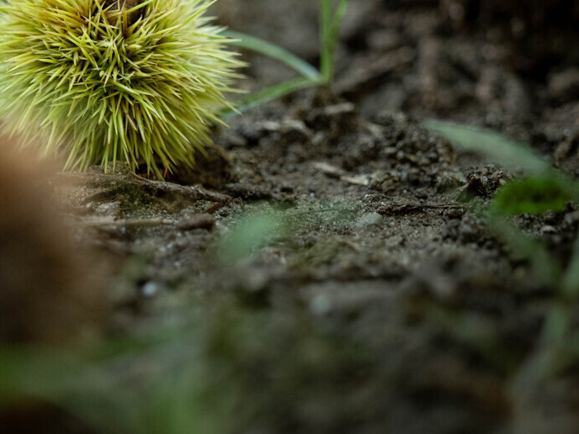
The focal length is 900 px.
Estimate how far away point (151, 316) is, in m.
0.150
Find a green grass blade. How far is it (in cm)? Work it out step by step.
Pixel: (492, 147)
Edge pixels: (425, 122), (553, 172)
Span in the image = √((553 - 425)² + (172 - 122)²) = 137 px
Physical span ≈ 2.6 cm
Depth = focal length × physical span / span in the image = 900 × 2.6 / 137 = 17.1 cm
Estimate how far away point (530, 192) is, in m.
0.159
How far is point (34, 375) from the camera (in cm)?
12.7
